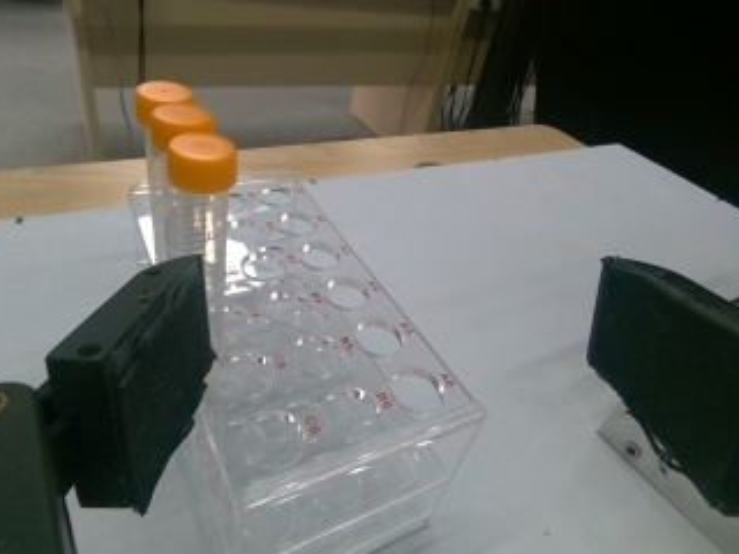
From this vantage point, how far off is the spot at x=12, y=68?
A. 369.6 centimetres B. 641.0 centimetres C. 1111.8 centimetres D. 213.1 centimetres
D. 213.1 centimetres
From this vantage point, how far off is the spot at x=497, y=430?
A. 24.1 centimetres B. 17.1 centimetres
A. 24.1 centimetres
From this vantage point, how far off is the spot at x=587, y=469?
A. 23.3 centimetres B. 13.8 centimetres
A. 23.3 centimetres
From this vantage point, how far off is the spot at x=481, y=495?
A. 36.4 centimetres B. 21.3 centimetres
B. 21.3 centimetres
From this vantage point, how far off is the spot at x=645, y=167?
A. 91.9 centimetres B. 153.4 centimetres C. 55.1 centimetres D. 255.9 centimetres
C. 55.1 centimetres
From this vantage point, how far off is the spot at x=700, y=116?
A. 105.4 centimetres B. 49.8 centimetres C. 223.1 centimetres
A. 105.4 centimetres
